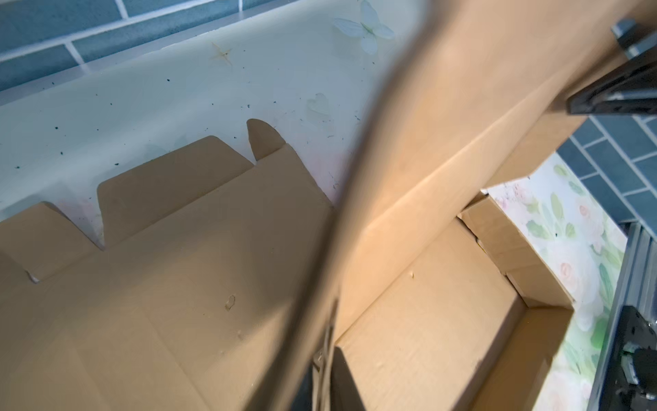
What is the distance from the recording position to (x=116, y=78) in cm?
25.0

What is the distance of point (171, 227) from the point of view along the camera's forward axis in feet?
0.742

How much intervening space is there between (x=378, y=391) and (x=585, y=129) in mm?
646

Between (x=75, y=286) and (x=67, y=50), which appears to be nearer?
(x=75, y=286)

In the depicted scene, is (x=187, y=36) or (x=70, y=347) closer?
(x=70, y=347)

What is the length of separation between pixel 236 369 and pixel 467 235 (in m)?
0.330

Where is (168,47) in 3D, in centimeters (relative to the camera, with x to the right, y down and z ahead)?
(-18.2, -20.1, 27.8)

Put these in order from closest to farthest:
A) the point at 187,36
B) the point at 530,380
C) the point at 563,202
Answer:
the point at 530,380 → the point at 187,36 → the point at 563,202

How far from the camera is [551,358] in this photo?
0.252 meters

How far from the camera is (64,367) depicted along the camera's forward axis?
0.179 m

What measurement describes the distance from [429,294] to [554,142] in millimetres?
196

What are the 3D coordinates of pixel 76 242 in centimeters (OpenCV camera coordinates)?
(-20.8, 1.3, 19.7)

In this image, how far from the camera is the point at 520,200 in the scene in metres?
0.399

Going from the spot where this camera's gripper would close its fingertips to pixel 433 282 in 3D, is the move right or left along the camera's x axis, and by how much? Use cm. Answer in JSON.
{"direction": "right", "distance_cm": 14.7}

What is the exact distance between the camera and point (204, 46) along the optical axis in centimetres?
29.3

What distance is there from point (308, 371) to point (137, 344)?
0.198 metres

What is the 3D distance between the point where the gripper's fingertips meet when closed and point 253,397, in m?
0.163

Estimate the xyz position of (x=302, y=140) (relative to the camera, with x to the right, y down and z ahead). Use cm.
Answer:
(-2.2, -10.2, 29.9)

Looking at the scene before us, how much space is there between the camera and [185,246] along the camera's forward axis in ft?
0.740

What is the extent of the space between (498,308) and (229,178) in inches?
14.97

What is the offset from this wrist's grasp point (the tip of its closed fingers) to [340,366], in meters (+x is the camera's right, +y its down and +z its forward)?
(0.008, -0.005, -0.014)

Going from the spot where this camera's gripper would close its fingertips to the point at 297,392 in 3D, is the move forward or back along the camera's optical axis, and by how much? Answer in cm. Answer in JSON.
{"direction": "back", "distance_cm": 2.5}

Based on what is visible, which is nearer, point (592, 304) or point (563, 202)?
point (592, 304)

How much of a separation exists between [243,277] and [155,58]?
26.1 cm

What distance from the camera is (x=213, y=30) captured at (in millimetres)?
303

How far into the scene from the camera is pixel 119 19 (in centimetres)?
25.8

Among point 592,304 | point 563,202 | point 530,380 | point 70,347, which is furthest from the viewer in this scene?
point 563,202
